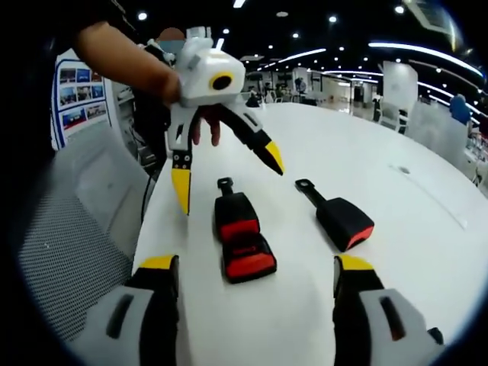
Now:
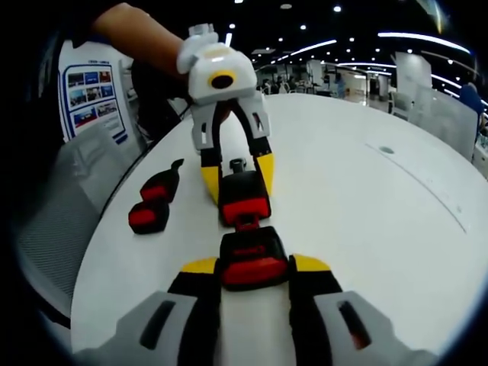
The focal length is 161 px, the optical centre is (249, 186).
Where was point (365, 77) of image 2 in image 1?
[349, 84]
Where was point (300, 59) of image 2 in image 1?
[287, 67]
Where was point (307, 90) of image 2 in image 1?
[293, 98]
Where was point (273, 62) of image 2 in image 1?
[259, 69]
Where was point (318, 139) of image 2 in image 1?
[352, 158]
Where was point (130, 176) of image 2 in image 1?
[155, 194]
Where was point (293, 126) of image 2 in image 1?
[323, 144]
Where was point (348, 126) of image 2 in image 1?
[365, 144]
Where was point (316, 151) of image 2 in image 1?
[359, 171]
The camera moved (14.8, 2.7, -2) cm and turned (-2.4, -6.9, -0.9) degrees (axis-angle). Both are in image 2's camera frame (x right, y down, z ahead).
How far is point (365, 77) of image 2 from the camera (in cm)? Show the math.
In image 1: (349, 84)
Lens distortion: too large to triangulate
Depth by eye ≈ 354.4 cm
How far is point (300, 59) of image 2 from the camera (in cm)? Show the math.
In image 1: (287, 67)
Lens distortion: too large to triangulate
Depth by eye ≈ 431.1 cm
